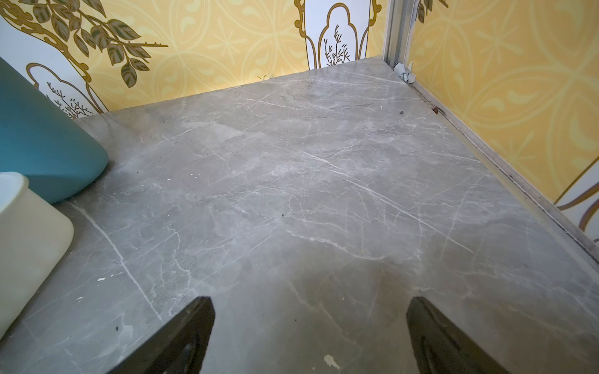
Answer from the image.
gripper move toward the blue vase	0.260 metres left; 0.013 metres up; 0.149 metres forward
